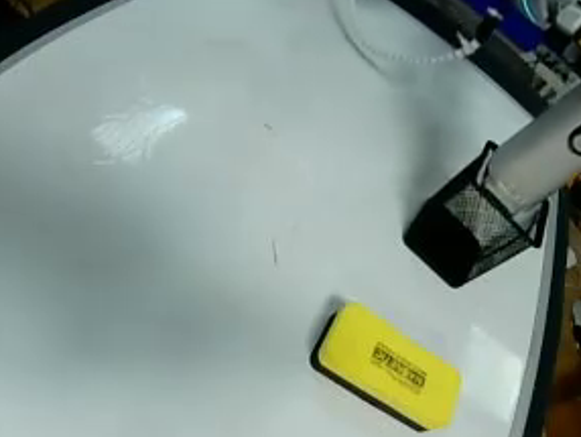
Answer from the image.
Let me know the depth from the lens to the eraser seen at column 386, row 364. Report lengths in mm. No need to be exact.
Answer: 272 millimeters
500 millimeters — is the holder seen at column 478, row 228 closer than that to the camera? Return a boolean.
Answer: true
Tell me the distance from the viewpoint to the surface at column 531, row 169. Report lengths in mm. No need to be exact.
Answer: 272 millimeters
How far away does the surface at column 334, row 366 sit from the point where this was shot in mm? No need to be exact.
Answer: 262 millimeters
